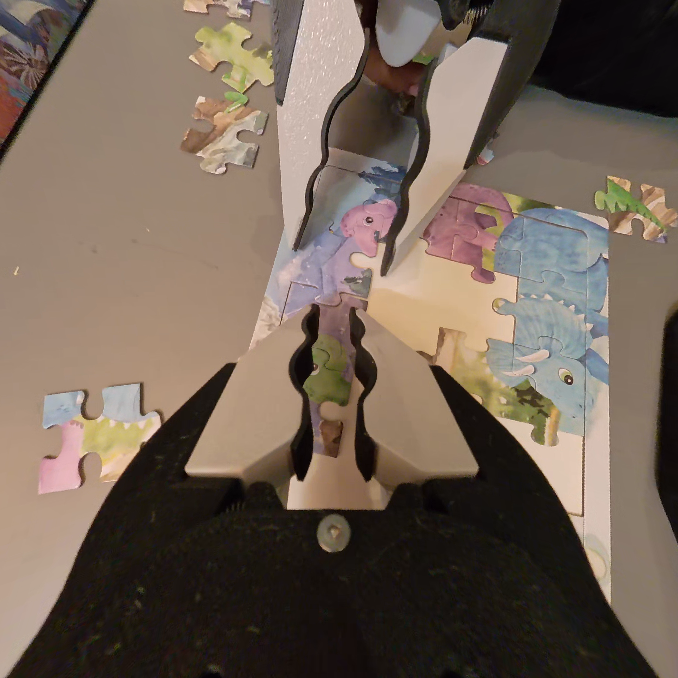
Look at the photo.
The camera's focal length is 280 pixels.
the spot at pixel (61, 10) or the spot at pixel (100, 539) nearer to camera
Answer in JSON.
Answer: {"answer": "spot at pixel (100, 539)"}
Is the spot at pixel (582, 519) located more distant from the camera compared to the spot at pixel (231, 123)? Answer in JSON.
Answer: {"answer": false}
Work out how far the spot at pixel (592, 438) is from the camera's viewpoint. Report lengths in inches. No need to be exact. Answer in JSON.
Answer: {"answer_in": 7}
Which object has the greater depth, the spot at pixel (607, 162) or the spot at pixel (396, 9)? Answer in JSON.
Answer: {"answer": "spot at pixel (607, 162)"}
